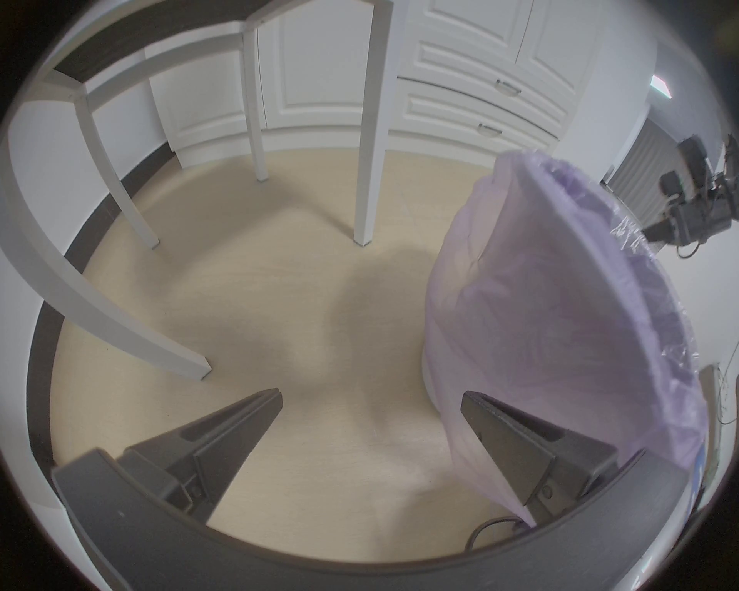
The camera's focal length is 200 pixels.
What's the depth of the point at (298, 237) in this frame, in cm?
That's 35.5 cm.
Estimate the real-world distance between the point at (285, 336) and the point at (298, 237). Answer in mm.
That's roughly 194 mm.
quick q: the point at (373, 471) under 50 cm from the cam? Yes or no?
yes
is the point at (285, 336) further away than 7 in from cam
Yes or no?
yes
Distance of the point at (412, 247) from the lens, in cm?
37.0 cm from the camera.
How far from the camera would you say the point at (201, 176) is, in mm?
Around 473 mm.
